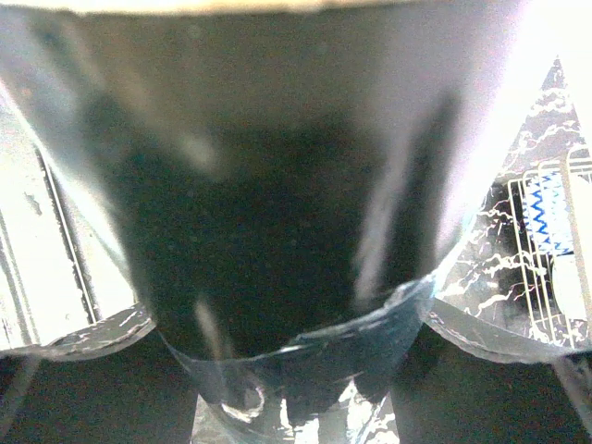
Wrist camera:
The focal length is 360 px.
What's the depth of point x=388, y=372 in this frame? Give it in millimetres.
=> Maybe 80 mm.
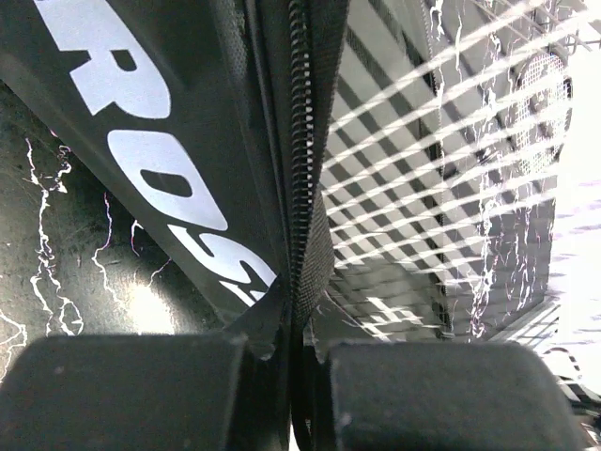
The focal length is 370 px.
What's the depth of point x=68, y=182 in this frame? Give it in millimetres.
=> Maybe 216 mm.
